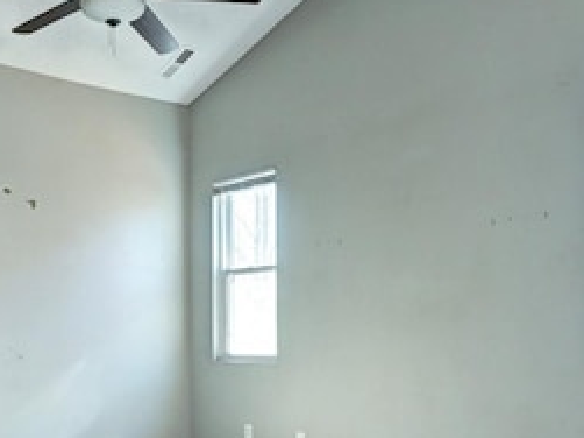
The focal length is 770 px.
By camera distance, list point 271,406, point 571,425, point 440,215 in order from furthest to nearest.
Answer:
1. point 271,406
2. point 440,215
3. point 571,425

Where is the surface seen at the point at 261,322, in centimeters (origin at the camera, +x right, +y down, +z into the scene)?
(-23, 78, 574)

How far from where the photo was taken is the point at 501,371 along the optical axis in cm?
420

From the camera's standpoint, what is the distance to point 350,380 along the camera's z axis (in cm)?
496

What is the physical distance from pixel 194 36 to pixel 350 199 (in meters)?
1.63

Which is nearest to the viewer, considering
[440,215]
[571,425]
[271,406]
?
[571,425]

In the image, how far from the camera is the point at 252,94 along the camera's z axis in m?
5.92

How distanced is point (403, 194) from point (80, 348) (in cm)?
260

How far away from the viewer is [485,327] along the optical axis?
4294 mm

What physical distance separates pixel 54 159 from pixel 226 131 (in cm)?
133

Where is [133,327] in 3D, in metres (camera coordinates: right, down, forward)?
(-1.23, 0.84, 5.88)

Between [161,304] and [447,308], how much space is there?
2523 millimetres

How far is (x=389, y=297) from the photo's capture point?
479 cm

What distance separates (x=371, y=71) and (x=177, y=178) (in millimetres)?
1976

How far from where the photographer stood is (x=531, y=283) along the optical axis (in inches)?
163

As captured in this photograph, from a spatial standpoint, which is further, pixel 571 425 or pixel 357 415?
pixel 357 415

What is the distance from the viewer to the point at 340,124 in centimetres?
525

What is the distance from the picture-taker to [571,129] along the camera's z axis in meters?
4.08

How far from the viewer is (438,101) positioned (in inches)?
184

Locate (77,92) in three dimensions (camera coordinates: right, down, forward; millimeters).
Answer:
(-1591, -921, 5806)

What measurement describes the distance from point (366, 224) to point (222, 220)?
59.9 inches

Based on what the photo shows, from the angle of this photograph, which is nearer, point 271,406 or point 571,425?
point 571,425

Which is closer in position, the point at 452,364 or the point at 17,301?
the point at 452,364
